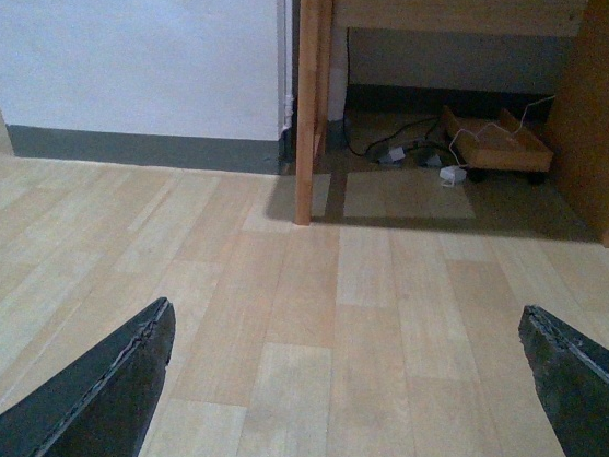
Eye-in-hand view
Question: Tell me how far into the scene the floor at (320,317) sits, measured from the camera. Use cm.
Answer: approximately 82.9 centimetres

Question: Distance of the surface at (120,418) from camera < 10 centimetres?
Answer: yes

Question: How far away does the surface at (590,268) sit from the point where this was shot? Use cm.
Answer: approximately 98.9 centimetres

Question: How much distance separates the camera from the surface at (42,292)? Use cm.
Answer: approximately 86.3 centimetres

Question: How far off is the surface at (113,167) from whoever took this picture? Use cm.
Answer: approximately 133.7 centimetres

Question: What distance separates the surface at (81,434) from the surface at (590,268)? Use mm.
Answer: approximately 1154 millimetres

